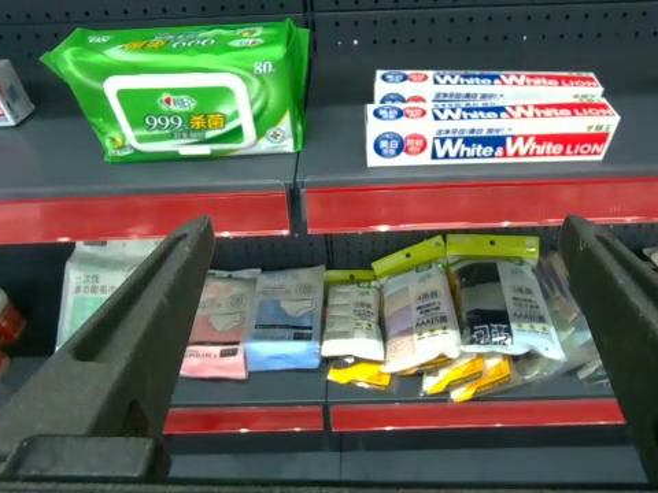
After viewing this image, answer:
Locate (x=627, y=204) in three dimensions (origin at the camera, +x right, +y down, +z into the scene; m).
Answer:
(0.281, -0.039, 0.408)

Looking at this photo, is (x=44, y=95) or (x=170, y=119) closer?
(x=170, y=119)

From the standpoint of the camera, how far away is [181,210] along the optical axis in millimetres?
405

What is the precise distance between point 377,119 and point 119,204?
0.780ft

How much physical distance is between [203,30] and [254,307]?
50.4 centimetres

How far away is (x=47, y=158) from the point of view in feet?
1.492

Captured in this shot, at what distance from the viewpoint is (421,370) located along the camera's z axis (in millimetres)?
743

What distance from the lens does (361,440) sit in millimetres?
969

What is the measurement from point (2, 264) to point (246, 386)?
506mm

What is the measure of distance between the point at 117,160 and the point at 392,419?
579 millimetres

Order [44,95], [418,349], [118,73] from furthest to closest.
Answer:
[418,349] > [44,95] > [118,73]

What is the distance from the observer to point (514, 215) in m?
0.408

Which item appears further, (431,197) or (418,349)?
(418,349)

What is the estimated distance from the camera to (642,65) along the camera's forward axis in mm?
552

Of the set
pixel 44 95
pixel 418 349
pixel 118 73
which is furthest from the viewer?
pixel 418 349

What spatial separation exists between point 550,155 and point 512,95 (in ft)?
0.219

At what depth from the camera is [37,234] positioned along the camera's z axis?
422 mm

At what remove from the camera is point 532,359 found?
735mm

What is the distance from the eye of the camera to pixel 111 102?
15.13 inches

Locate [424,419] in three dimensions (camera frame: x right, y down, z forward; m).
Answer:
(0.165, 0.295, 0.759)

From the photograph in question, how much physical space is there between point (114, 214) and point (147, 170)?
5.2 centimetres

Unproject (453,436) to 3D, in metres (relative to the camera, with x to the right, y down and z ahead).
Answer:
(0.273, 0.412, 0.963)

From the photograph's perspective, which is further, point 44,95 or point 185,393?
point 185,393
